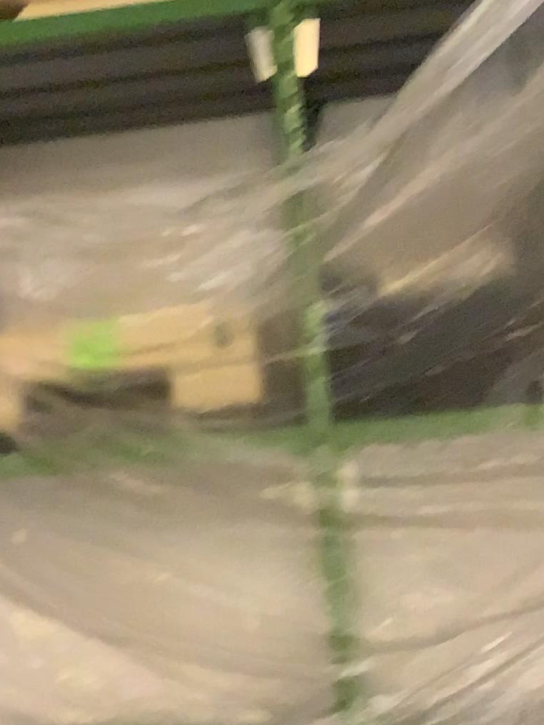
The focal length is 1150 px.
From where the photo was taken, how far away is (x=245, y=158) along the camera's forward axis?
239 centimetres

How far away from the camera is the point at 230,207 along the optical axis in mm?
1678

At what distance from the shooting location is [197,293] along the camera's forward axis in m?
1.70

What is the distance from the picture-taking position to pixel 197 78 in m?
2.33

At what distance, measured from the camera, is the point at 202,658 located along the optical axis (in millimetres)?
1731

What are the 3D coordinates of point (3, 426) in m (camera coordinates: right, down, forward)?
(-0.43, 0.10, 1.81)

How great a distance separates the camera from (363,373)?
1764 millimetres

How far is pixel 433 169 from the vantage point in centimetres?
166

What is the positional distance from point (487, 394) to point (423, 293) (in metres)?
0.27

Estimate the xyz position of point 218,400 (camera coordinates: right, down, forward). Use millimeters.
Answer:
(-81, 58, 1758)

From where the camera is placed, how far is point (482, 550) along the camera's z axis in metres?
1.68

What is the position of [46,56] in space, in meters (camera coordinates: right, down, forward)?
(-0.43, -0.58, 2.21)

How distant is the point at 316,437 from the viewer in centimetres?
169

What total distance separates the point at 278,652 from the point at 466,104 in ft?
2.78
